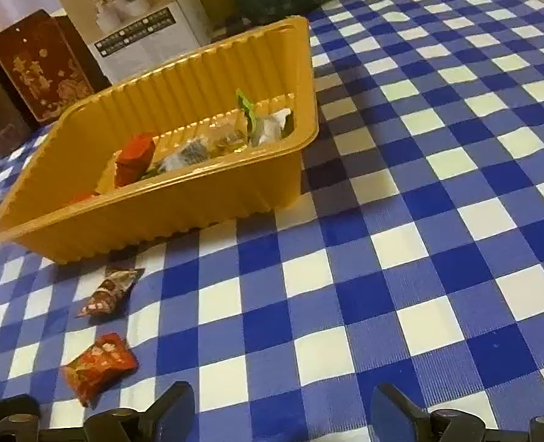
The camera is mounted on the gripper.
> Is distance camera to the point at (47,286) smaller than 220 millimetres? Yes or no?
no
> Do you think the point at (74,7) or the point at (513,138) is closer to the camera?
the point at (513,138)
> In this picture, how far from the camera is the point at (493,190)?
about 258 millimetres
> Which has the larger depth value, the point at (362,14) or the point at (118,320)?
the point at (362,14)
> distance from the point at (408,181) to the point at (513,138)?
about 86 millimetres
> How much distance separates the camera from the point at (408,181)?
about 289 millimetres
